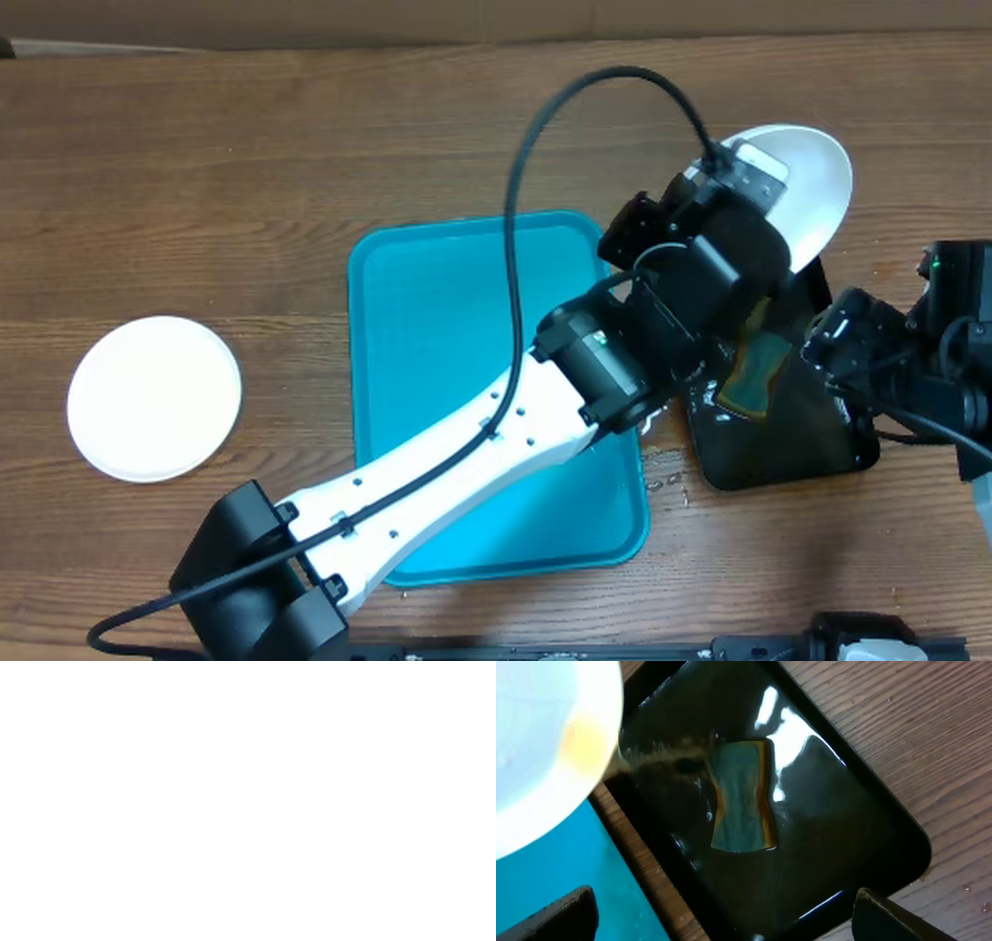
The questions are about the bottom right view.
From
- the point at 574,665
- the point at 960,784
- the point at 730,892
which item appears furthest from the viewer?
the point at 730,892

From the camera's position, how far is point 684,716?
303 millimetres

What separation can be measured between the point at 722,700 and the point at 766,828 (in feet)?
0.41

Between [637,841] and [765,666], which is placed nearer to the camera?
[765,666]

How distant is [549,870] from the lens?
358 millimetres

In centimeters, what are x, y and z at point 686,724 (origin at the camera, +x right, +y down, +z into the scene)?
(-5.6, -7.4, 30.3)

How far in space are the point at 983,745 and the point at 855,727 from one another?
93mm

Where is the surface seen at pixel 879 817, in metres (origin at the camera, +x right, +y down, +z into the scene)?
(0.111, 0.013, 0.270)

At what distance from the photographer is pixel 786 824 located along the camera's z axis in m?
0.29

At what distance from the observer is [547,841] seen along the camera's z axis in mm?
356

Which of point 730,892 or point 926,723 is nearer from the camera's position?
point 926,723

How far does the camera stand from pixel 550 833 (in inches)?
13.94

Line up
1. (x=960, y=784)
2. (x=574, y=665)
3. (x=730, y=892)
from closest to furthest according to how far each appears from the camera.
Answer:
(x=574, y=665) < (x=960, y=784) < (x=730, y=892)

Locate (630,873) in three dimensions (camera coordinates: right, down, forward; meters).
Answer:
(-0.116, 0.073, 0.320)

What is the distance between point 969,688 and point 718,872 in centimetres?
25.6

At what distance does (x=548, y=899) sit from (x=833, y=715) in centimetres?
36.8

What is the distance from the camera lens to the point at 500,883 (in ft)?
1.24

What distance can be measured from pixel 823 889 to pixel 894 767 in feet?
0.39

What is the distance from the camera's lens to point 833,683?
0.27 metres

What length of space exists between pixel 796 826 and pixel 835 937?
103mm

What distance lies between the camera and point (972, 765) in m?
0.25

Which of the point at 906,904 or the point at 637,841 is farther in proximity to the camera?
the point at 637,841

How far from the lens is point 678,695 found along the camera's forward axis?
0.993 feet
